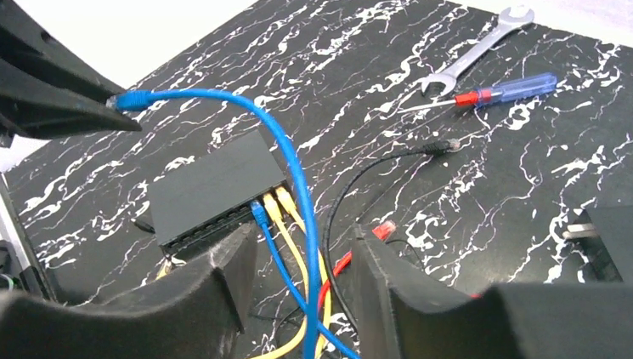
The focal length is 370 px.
How far into the scene is the switch seen at (211, 189), counting from the camera? -> Approximately 0.436 m.
What's the depth to the surface at (282, 264)? -> Approximately 0.360 m.
How far do you reckon the desk seen at (556, 133) is from the switch seen at (211, 189)? -> Approximately 0.398 m.
What's the camera's distance to the desk seen at (556, 133)? -> Approximately 0.405 m.
Is the surface at (141, 99) or the surface at (471, 20) the nearer one? -> The surface at (141, 99).
